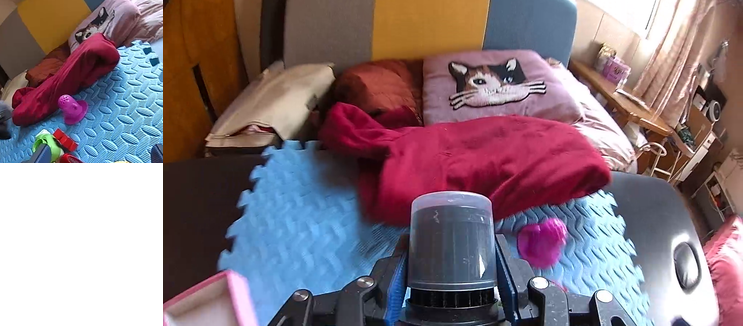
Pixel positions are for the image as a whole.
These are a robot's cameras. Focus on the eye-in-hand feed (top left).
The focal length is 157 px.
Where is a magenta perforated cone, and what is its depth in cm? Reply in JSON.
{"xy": [72, 111], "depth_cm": 28.2}
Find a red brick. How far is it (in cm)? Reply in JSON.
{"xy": [65, 141], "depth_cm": 23.0}
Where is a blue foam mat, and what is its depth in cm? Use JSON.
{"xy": [129, 103], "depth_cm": 25.3}
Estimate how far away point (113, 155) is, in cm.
20.8
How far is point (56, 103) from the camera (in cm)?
33.9
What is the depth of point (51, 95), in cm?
33.9
